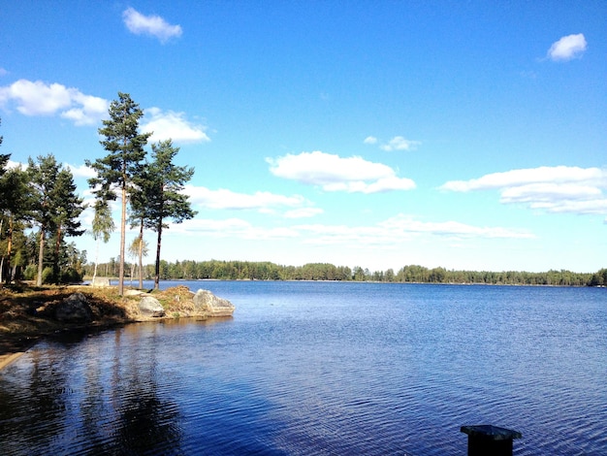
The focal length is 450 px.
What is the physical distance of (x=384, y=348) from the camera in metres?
32.8

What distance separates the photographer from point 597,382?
23250 mm

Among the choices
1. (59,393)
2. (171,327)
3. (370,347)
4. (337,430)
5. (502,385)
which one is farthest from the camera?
(171,327)

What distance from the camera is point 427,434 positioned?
14695 mm

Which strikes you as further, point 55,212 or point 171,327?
point 55,212

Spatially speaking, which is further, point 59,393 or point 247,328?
point 247,328

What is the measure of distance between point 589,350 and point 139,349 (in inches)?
1289

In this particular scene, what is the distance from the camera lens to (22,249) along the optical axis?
7250 cm

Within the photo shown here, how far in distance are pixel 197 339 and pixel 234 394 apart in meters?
17.3

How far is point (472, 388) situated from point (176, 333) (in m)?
25.1

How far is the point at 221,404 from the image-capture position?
676 inches

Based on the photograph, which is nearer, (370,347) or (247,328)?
(370,347)

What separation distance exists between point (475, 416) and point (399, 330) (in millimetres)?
29089

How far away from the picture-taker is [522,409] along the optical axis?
1794 cm

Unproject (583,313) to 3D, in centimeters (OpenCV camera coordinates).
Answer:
(4691, 1439, 7538)

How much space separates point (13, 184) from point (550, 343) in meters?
44.0

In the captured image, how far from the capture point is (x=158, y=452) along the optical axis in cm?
1220

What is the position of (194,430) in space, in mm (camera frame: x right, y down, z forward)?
(-3439, 6374, 14172)

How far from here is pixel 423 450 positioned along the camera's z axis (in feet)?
43.5

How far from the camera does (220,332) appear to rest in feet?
131

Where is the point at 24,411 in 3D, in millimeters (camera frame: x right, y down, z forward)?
(-9341, 6157, 15062)

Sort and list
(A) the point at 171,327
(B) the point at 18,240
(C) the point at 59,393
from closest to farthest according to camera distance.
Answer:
(C) the point at 59,393, (A) the point at 171,327, (B) the point at 18,240

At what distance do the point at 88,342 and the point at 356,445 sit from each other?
23.6m
